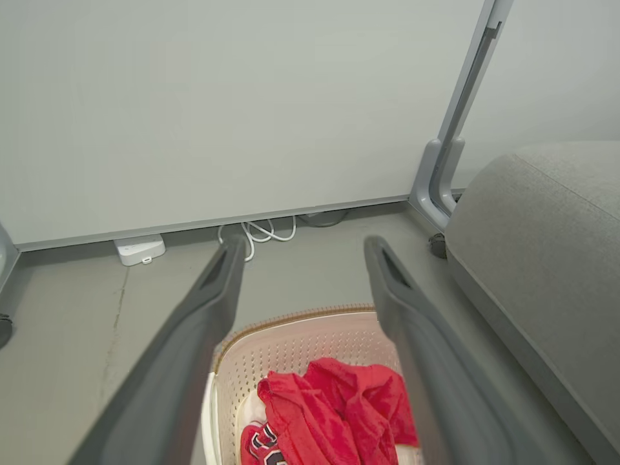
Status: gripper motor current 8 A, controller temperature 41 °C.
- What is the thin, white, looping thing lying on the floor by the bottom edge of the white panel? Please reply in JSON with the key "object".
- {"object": "cable"}
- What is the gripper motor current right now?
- 8 A
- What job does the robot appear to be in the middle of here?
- Handling laundry
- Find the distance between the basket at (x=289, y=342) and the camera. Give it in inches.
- Roughly 18.5in.
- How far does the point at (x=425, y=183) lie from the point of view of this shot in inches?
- Roughly 33.4in.
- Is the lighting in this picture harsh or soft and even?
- Soft and even
